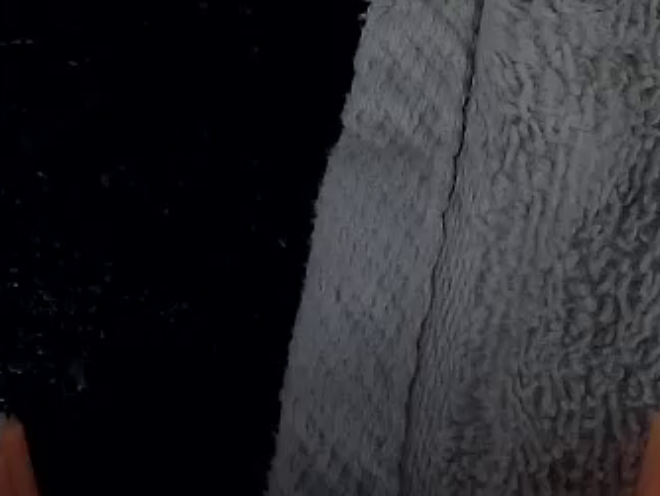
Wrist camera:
Can you tell how far pixel [599, 388] is from the camera? Answer in centimeters. Reply in plain English. The camera sees pixel [599, 388] at a depth of 14.6 cm.
Give me the range from the camera to pixel [542, 445]. Answer in centimeters. Reply in plain English. The camera sees pixel [542, 445] at a depth of 14.6 cm.
How far does pixel [449, 390] lie from the point of view of this shot? Answer in centimeters. Reply in plain English. Pixel [449, 390] appears at a camera distance of 14.4 cm.
Give the depth of pixel [419, 402] relative to the camera. Answer in centimeters. Reply in plain English. The range from the camera to pixel [419, 402] is 14.4 cm.
Estimate depth: pixel [570, 421]. Answer in centimeters. Reply in plain English. Pixel [570, 421] is at a depth of 14.6 cm.
